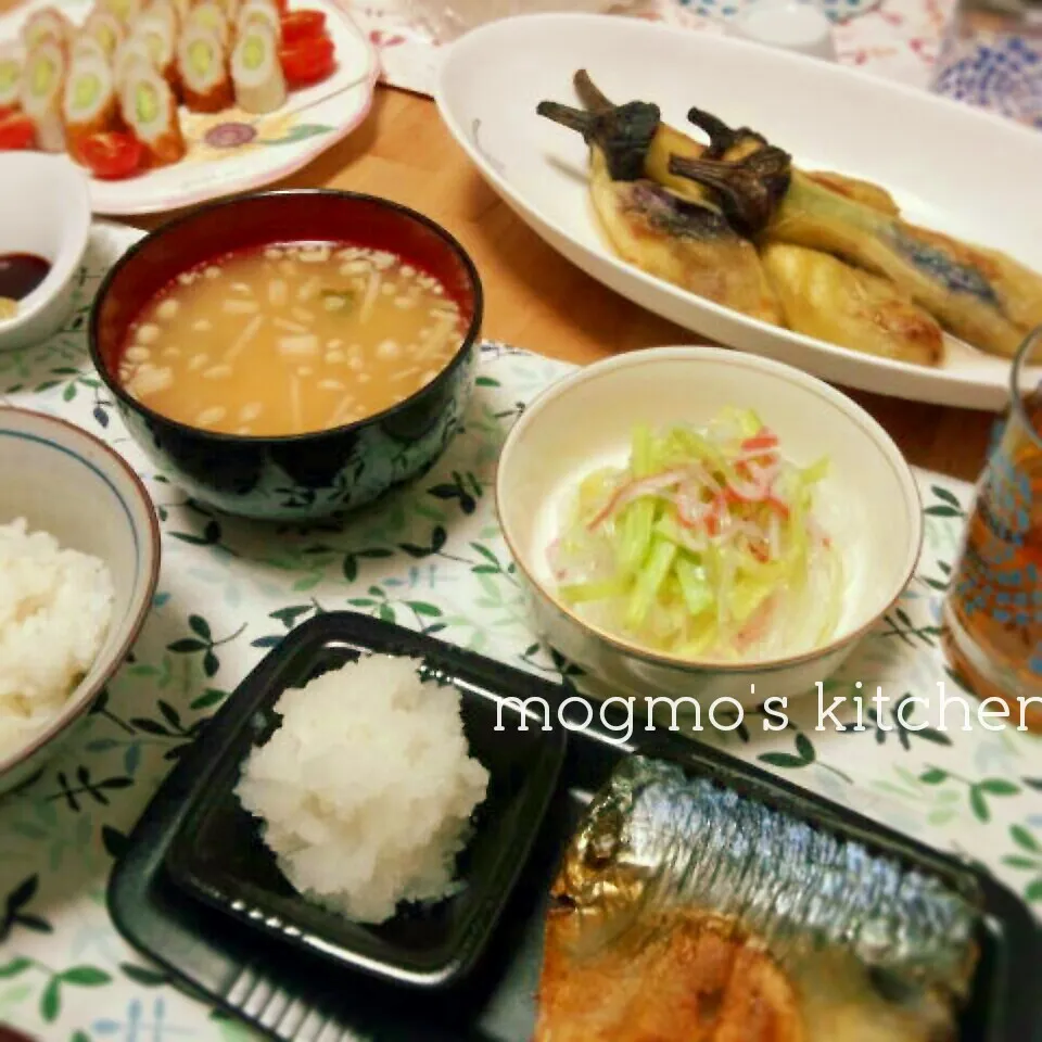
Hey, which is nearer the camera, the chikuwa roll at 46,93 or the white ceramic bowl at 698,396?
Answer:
The white ceramic bowl is closer.
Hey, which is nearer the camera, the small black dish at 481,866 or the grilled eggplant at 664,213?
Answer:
The small black dish is closer.
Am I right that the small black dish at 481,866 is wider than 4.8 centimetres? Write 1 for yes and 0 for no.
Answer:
1
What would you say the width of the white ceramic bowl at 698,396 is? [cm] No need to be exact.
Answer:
Just about 13 centimetres.
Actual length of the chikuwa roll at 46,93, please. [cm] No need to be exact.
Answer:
4 centimetres, roughly.
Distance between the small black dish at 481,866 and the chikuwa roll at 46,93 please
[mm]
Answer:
Around 394 millimetres.
